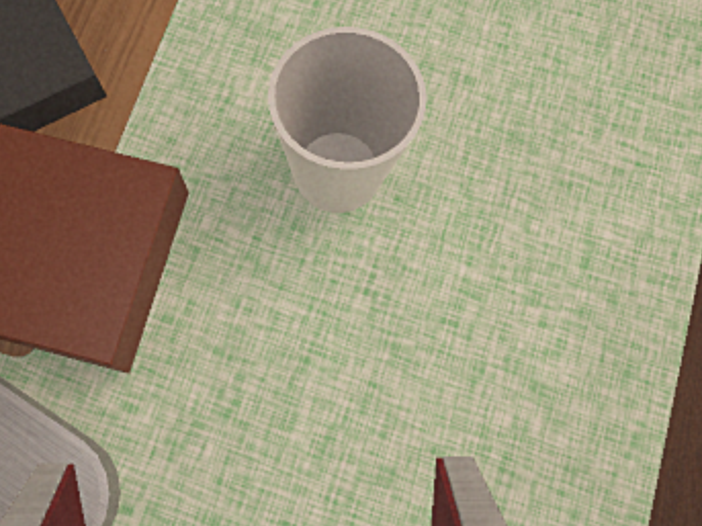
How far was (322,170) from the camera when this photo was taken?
11.86 inches

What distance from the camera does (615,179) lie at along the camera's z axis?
39.3cm

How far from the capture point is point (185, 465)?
1.101ft

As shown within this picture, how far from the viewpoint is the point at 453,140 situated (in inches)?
15.46

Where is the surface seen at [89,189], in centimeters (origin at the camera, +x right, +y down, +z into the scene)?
(-12.9, -3.6, 33.2)

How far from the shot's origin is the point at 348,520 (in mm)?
335

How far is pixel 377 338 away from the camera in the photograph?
35.9cm

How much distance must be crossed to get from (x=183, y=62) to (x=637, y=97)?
0.263 meters

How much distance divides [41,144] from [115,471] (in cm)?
16.6

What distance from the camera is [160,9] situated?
15.83 inches

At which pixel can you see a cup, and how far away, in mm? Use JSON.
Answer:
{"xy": [344, 113], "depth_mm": 367}

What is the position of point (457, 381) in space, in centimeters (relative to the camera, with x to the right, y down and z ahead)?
(5.4, 6.0, 35.6)

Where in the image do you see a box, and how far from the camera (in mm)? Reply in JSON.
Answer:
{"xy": [60, 248], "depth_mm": 323}

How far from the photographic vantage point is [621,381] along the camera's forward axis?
14.26 inches

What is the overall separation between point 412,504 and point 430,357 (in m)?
0.073
